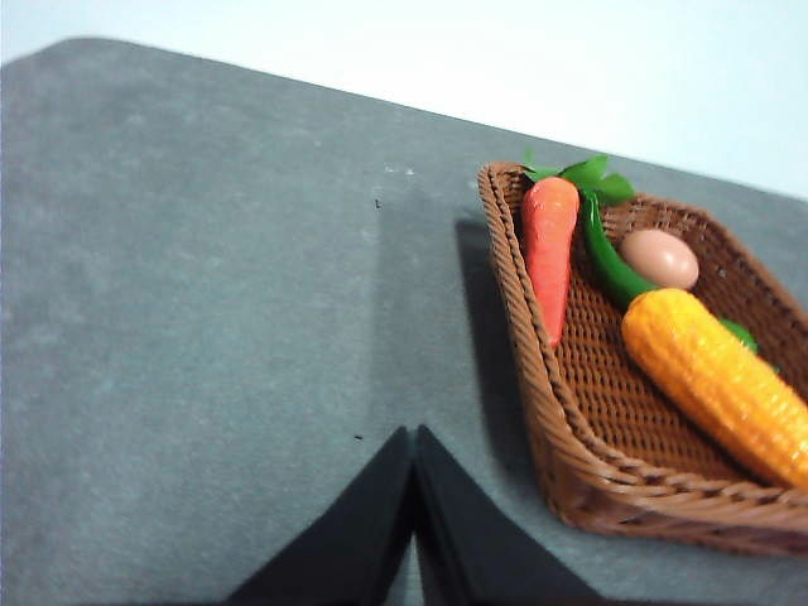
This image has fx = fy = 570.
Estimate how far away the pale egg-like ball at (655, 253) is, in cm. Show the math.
Actual size ≈ 5.9 cm
Endpoints: (627, 234), (696, 281)
Size in the image = √((696 - 627)² + (281 - 234)²) = 83 px
Depth = focal length × actual size / size in the image = 570 × 5.9 / 83 = 40.5 cm
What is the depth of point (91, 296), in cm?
30.9
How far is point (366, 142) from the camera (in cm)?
58.5
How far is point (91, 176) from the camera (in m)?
0.406
